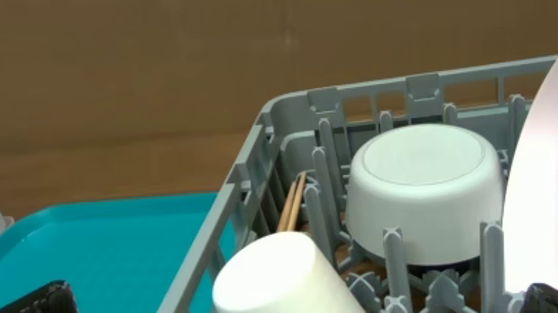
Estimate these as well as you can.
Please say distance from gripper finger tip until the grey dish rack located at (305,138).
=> Roughly 0.376 m.
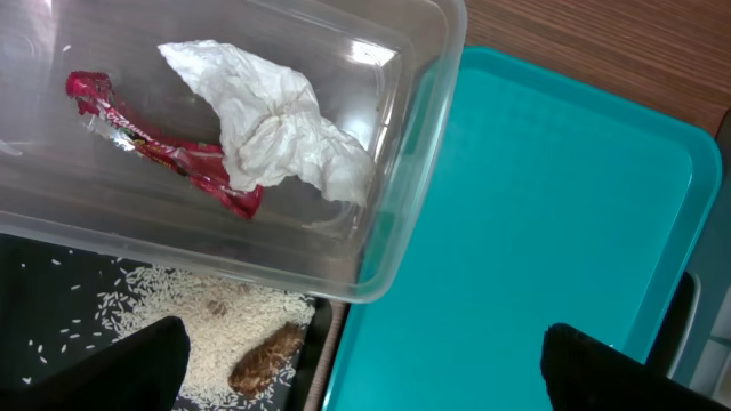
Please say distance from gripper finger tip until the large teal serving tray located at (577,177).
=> Roughly 0.319 m.
